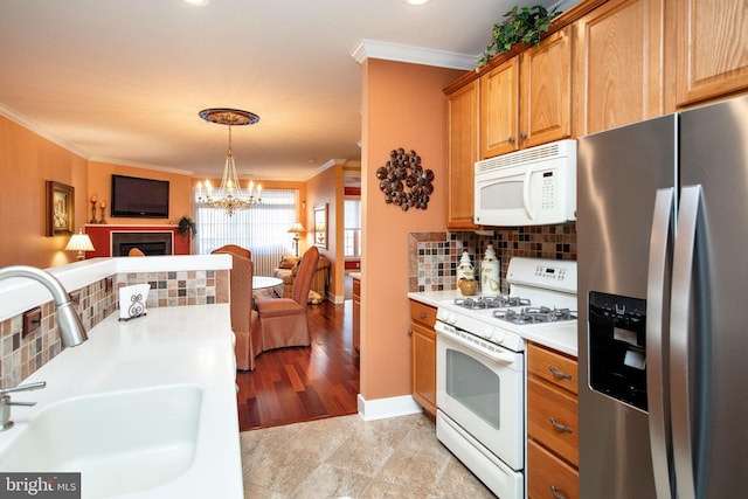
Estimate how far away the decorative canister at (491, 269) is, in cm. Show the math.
Endpoints: (490, 243), (490, 295)
Physical span ≈ 34.6 cm
Apparent span = 295 − 243 = 52 px
Focal length ≈ 430 px
Depth = focal length × physical span / apparent span = 430 × 34.6 / 52 = 286.1 cm
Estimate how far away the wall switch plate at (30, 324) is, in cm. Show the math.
Endpoints: (40, 307), (23, 337)
Physical span ≈ 9.5 cm
Apparent span = √((40 − 23)² + (337 − 307)²) = 34 px
Depth = focal length × physical span / apparent span = 430 × 9.5 / 34 = 120.1 cm
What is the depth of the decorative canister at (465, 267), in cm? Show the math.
Endpoints: (465, 250), (467, 279)
Physical span ≈ 20.1 cm
Apparent span = √((467 − 465)² + (279 − 250)²) = 29 px
Depth = focal length × physical span / apparent span = 430 × 20.1 / 29 = 298.0 cm
